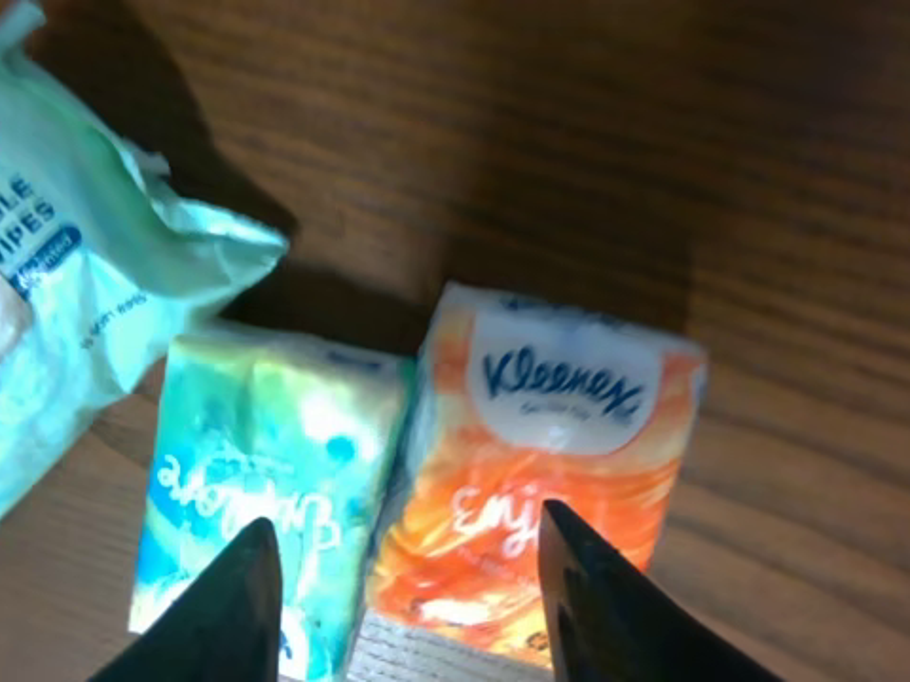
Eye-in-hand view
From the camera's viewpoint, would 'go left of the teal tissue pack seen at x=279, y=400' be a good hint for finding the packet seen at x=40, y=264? yes
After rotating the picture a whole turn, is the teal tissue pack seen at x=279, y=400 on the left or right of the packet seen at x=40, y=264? right
